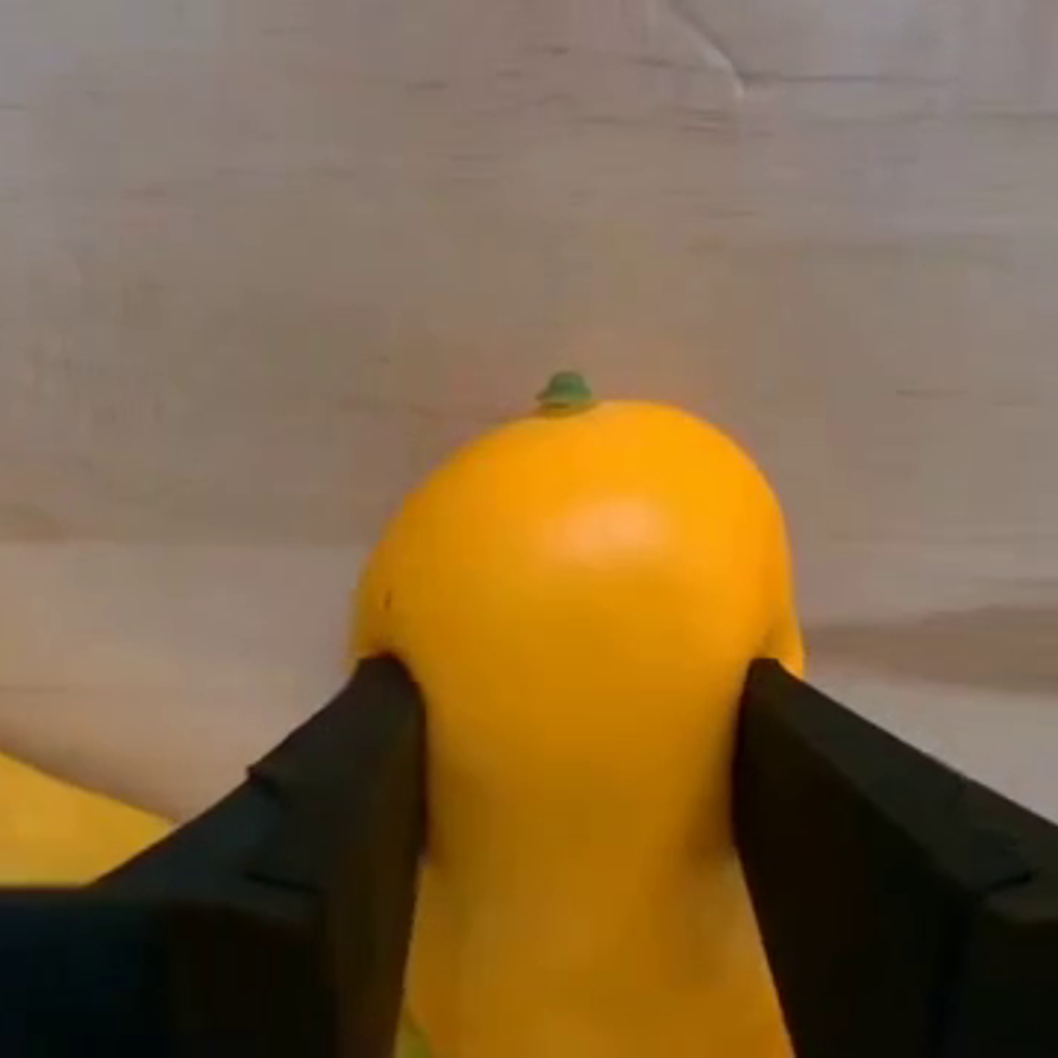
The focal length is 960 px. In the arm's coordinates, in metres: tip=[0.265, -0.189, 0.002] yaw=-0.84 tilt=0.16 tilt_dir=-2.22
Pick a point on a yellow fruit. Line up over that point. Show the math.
Yellow fruit: pixel (577, 571)
Spot straight below the gripper: (591, 702)
Gap right in the picture ≈ -0.003 m
Gap up in the picture ≈ 0.023 m
Picture right, in the arm's axes = (cos(yaw), sin(yaw)) = (cos(-0.84), sin(-0.84)) = (0.667, -0.745)
Picture up, in the arm's axes = (-sin(yaw), cos(yaw)) = (0.745, 0.667)
Move = gap right × picture right + gap up × picture up = -0.003 × (0.667, -0.745) + 0.023 × (0.745, 0.667) = (0.015, 0.018) m
Goal = tip + move = (0.265, -0.189) + (0.015, 0.018) = (0.280, -0.171) m
Length of the move = √(0.015² + 0.018²) = 0.023 m
Lined up to begin with (within 0.02 m)? 0.023 ≥ 0.02, so no
